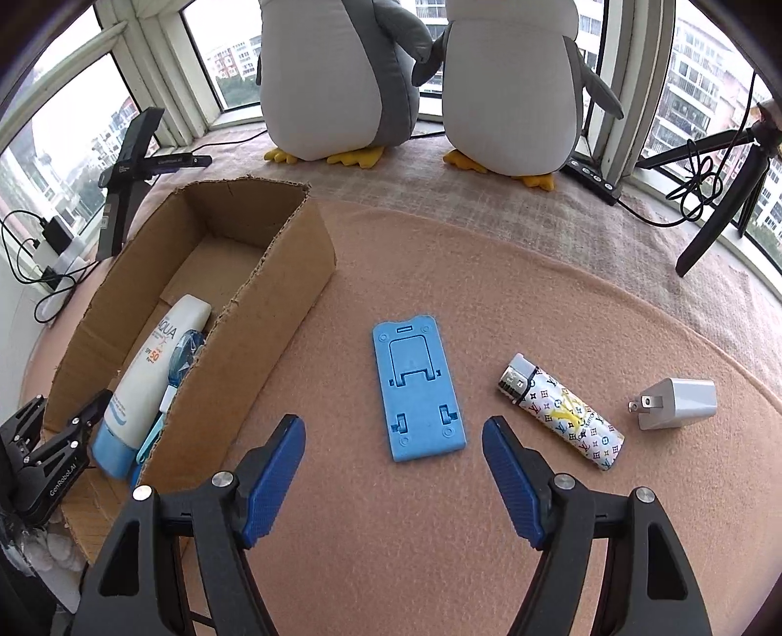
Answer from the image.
Relative to the camera, what is the 3D location of the patterned lighter? Give three values in m along the axes x right, y down, z forward.
=> (0.068, 0.022, 0.142)
quick one: x, y, z of the black power strip from the camera in m? axes x right, y down, z forward.
=> (0.191, -0.156, 0.214)
